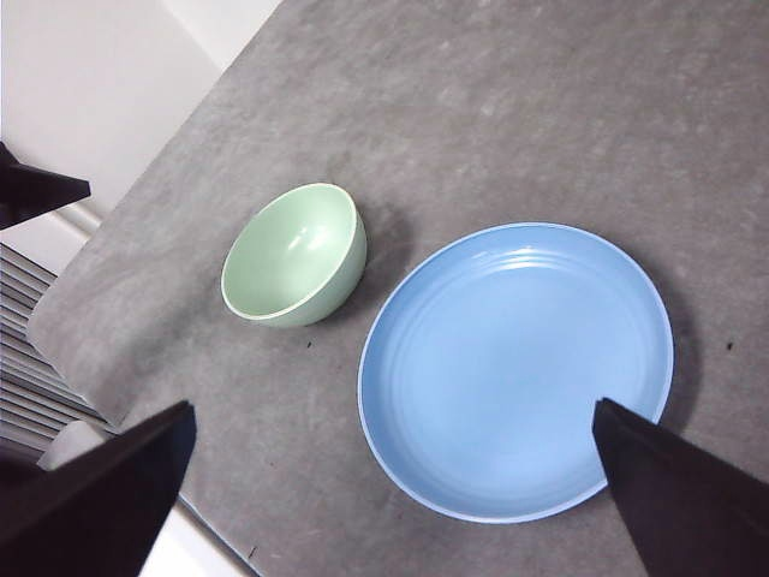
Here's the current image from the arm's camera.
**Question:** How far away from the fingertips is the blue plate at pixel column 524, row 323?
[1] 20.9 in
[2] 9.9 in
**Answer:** 2

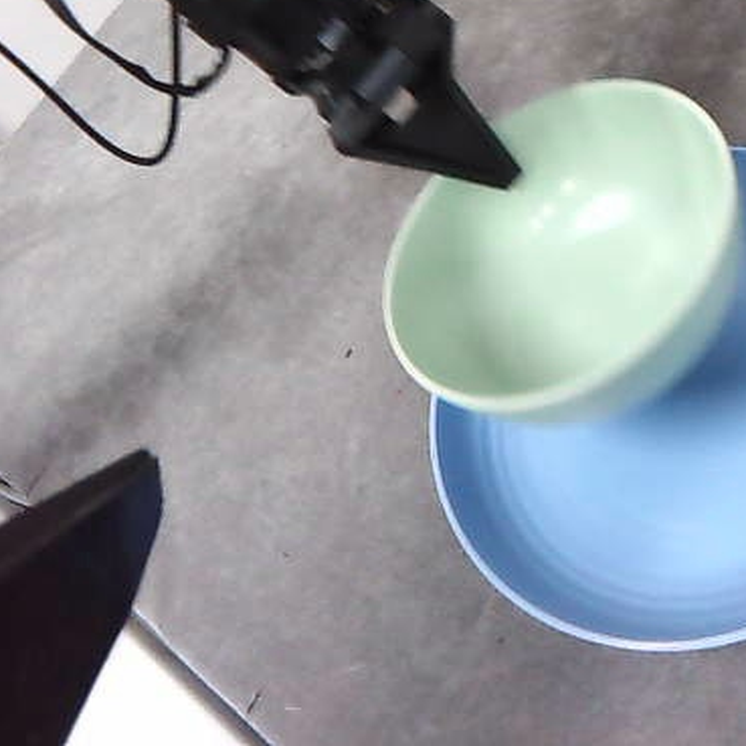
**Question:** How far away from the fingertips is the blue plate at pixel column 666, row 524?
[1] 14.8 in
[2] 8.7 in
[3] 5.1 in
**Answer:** 2

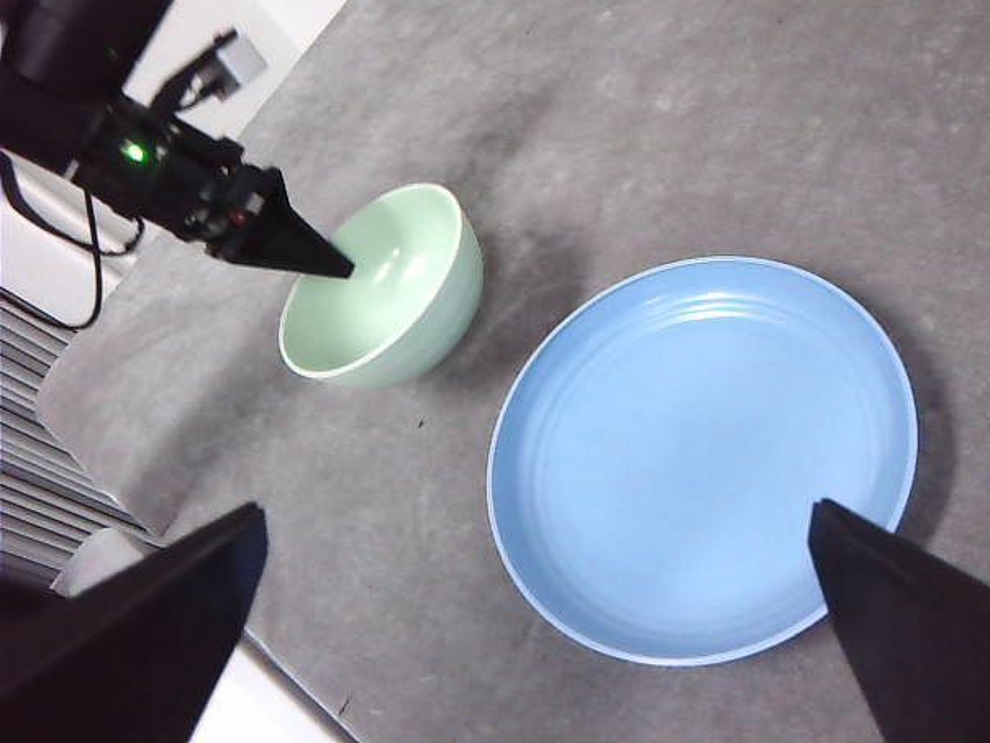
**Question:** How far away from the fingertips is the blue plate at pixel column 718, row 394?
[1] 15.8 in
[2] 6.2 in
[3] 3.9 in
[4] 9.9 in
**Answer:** 4

